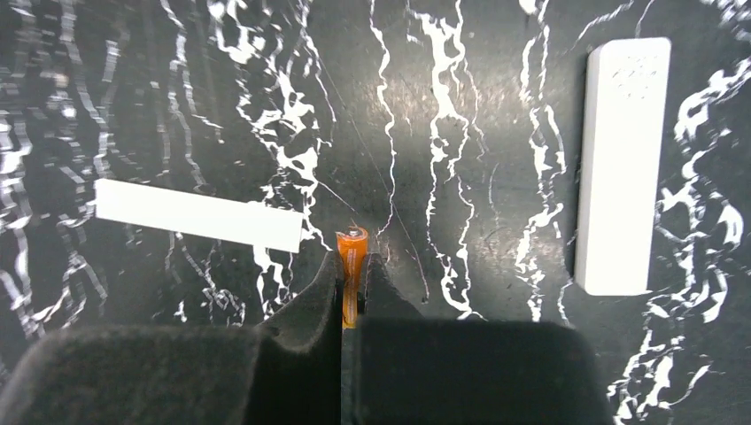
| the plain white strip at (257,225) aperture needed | 2.9 centimeters |
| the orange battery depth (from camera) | 13.7 centimeters |
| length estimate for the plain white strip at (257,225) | 15.4 centimeters |
